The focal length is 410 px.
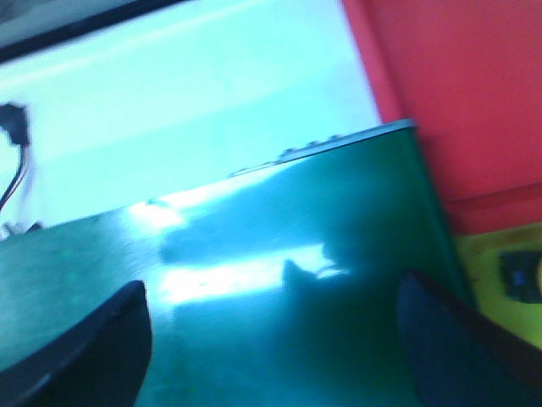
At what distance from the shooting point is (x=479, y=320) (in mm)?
86

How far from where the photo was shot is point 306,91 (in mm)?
305

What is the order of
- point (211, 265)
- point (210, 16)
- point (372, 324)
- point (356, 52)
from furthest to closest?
1. point (210, 16)
2. point (356, 52)
3. point (211, 265)
4. point (372, 324)

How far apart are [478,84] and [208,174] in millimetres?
197

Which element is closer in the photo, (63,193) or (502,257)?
(502,257)

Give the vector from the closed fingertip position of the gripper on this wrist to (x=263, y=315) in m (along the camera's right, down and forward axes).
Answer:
(-0.006, 0.033, 0.104)

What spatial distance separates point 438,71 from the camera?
0.285 m

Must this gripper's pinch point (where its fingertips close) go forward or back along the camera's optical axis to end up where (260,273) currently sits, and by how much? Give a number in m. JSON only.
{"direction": "forward", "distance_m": 0.107}

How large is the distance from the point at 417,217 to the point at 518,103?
0.412ft

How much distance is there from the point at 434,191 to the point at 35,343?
243mm

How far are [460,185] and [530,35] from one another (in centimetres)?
11.0

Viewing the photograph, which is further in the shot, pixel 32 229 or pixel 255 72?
pixel 32 229

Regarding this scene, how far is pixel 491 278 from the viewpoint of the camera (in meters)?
0.255

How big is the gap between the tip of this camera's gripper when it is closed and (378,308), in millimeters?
109

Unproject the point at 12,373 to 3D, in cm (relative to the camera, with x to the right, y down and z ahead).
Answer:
(-4.5, 3.1, 7.2)

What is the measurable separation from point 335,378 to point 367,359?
0.061 feet

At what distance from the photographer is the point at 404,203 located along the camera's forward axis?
21.3 cm

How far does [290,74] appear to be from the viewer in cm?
30.9

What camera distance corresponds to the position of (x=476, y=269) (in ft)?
0.841

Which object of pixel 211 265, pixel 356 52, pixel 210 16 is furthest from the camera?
pixel 210 16

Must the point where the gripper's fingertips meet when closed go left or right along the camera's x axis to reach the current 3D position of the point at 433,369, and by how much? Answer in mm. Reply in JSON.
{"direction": "right", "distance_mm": 35}

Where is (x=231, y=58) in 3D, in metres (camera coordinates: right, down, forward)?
(-0.033, -0.104, 0.320)

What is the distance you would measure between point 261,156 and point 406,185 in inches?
4.89

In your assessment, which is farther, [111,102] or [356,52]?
[111,102]

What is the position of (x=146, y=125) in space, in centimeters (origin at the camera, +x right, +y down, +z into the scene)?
(-10.0, -5.4, 32.7)

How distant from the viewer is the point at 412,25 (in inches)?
11.50

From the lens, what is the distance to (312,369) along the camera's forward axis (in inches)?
8.41
